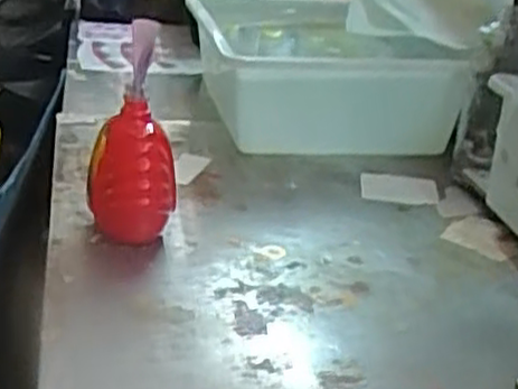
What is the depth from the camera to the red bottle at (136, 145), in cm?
86.6
